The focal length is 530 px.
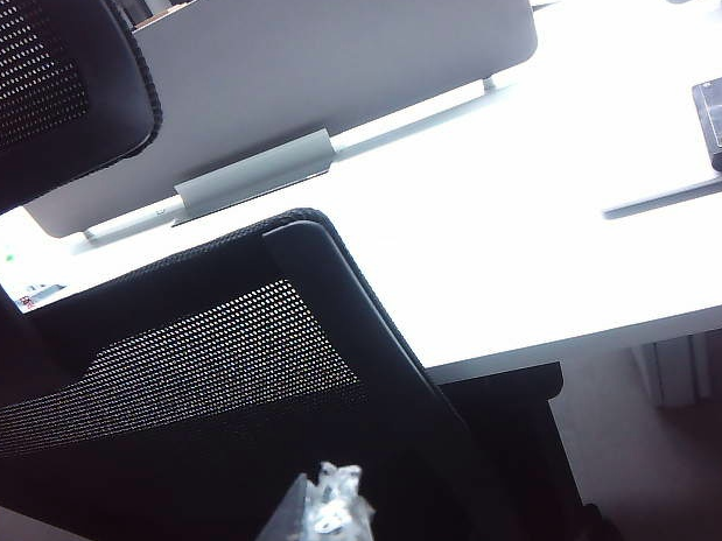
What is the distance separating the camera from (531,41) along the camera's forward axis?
0.952 meters

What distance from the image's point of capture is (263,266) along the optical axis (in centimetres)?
30.5

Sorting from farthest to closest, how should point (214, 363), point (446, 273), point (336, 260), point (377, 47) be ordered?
point (377, 47) → point (446, 273) → point (214, 363) → point (336, 260)

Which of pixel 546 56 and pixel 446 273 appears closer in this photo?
pixel 446 273

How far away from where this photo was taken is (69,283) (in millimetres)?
1061

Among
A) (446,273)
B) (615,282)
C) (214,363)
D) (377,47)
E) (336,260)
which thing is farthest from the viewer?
(377,47)

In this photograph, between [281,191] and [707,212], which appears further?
[281,191]

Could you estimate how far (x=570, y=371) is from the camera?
4.553 ft

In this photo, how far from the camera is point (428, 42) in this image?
967 millimetres

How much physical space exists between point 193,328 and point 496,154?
22.49 inches

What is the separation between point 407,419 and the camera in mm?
398

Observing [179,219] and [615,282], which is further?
[179,219]

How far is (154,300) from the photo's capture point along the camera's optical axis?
32.3 cm

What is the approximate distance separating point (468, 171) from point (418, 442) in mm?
464

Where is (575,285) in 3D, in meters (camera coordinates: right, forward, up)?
(0.200, 0.493, -0.014)

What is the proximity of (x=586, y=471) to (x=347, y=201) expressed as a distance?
0.813m

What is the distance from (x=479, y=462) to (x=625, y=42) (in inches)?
32.25

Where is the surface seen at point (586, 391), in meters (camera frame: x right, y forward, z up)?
(0.561, 1.322, -0.301)

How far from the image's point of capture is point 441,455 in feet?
1.397

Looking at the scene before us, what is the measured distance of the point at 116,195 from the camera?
125.0 centimetres

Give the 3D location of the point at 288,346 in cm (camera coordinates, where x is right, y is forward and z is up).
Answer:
(-4.8, 35.1, -5.1)

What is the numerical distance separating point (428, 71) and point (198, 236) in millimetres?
535

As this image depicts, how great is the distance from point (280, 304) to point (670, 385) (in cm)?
114.6
